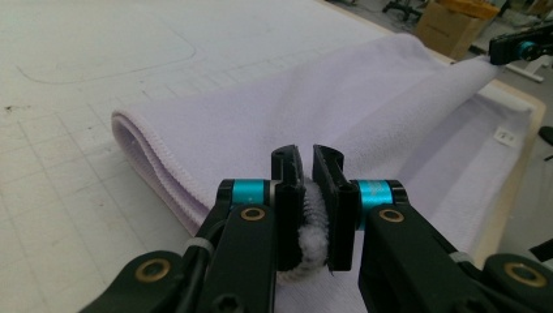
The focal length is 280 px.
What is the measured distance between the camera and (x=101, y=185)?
0.506 feet

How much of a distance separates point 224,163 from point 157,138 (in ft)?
0.131

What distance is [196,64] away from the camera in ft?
0.885

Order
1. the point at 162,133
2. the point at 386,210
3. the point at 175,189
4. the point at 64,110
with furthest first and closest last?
the point at 64,110
the point at 162,133
the point at 175,189
the point at 386,210

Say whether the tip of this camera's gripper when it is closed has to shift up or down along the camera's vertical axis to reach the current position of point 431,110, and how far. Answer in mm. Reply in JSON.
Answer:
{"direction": "up", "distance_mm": 43}

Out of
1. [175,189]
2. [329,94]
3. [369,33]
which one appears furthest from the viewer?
[369,33]

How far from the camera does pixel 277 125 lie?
204 mm

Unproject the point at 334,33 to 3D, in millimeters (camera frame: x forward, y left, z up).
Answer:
(419, -86, 183)

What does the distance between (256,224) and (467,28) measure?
2.833m

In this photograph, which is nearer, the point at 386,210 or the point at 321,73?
the point at 386,210

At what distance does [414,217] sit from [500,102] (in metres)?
0.387

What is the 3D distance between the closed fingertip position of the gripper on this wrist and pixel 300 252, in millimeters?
37

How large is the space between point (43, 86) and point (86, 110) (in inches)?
1.67

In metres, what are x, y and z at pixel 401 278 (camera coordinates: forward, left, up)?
(0.055, -0.024, -0.024)

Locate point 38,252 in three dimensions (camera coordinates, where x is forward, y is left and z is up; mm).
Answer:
(124, 105, -42)

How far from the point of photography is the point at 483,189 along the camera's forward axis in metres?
0.219

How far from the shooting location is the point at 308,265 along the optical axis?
0.083 metres

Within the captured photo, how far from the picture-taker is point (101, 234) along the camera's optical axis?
0.135 m

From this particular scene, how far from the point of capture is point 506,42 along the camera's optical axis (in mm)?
278

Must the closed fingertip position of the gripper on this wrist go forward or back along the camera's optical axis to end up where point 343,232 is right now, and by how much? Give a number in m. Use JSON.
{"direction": "back", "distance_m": 0.034}

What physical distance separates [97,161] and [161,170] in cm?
6.2

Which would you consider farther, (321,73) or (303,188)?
(321,73)

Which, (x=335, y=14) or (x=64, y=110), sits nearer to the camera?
(x=64, y=110)

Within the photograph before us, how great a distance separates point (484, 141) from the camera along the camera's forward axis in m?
0.275

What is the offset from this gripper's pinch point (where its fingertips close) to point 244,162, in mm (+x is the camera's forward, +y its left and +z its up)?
(60, 29, 4)

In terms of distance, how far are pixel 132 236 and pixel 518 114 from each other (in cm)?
42.7

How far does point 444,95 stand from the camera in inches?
9.25
